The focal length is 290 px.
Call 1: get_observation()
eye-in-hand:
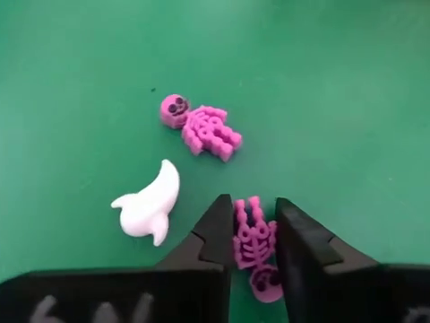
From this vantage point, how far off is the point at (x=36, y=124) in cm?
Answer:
12.9
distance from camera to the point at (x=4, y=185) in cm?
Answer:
12.0
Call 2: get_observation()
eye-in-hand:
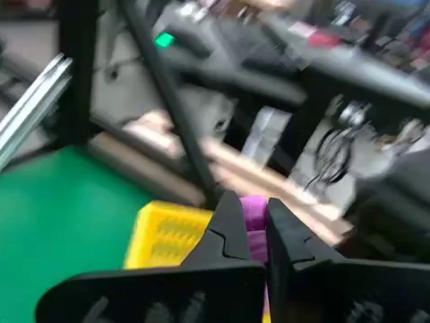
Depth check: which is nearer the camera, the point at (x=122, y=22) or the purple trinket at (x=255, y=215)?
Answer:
purple trinket at (x=255, y=215)
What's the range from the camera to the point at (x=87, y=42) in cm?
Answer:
29.3
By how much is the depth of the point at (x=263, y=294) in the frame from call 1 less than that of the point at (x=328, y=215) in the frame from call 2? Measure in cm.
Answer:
27.6
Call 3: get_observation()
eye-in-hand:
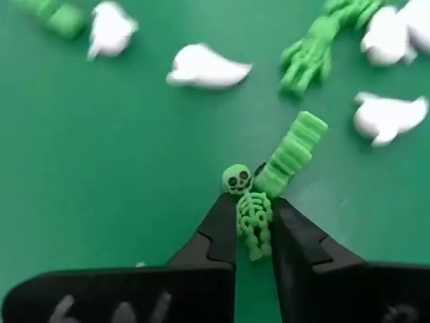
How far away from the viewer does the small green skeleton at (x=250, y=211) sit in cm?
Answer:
11.0
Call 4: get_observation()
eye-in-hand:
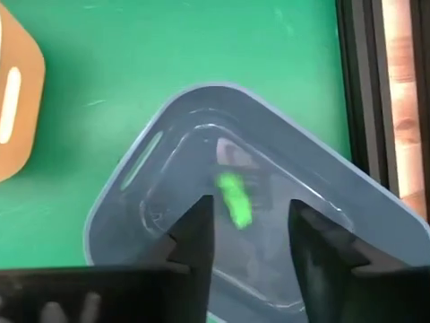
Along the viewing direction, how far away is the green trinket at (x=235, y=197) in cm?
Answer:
18.4
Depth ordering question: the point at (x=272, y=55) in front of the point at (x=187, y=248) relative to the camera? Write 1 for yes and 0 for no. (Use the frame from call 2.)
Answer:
0
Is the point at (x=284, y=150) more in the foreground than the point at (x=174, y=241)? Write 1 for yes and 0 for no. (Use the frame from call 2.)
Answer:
0
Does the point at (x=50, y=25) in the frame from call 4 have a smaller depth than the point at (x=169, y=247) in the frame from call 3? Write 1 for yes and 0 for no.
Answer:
0
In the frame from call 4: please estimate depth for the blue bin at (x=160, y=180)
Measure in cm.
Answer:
16.8
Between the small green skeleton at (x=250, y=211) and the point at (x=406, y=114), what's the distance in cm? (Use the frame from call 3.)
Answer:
7.7
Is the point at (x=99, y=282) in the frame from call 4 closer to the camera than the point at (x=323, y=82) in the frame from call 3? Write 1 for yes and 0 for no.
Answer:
1
